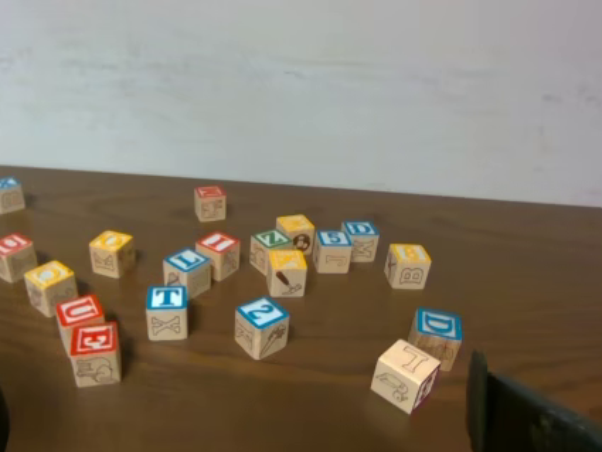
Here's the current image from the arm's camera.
range to the blue-edged cube seen at (434, 337) from gripper tips	27.0 centimeters
the block seen at (405, 366) left-right relation to gripper	Right
depth reading for the block seen at (405, 366)	29.8 centimeters
